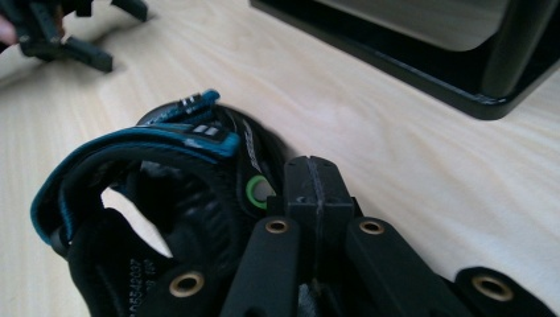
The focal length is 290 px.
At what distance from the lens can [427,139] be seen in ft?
0.536

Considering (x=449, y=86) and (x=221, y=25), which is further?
(x=221, y=25)

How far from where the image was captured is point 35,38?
0.870 ft

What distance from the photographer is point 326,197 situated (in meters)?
0.081

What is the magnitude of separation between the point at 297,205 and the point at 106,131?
235 mm

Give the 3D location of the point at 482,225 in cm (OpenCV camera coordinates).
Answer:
(9.4, 3.1, 13.2)

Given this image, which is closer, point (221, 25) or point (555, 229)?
point (555, 229)

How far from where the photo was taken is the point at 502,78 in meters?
0.144

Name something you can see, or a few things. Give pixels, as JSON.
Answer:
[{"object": "green ring", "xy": [258, 190]}]

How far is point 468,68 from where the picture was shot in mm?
168

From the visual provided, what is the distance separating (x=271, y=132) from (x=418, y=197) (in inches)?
3.92

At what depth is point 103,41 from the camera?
35.9 centimetres

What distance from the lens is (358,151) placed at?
0.562 feet

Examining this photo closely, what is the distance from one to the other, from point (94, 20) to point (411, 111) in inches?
17.77

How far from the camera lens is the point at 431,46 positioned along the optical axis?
0.611 ft

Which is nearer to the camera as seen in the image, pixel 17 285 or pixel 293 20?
pixel 17 285

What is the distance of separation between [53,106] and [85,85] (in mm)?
38

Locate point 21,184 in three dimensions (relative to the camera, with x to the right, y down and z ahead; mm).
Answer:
(-217, 21, 240)
